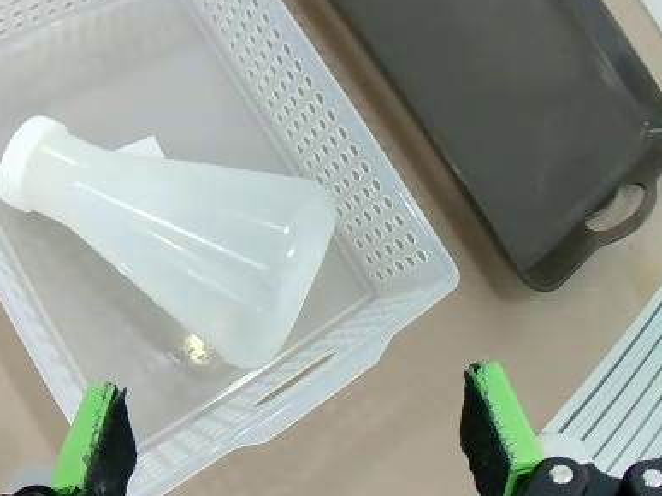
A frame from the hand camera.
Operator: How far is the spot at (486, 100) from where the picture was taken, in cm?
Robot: 47.6 centimetres
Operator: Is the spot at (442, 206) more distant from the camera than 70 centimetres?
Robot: No
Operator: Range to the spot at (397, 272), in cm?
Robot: 37.3 centimetres
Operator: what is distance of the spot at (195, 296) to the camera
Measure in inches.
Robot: 11.3 inches
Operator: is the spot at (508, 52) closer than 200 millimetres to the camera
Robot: No
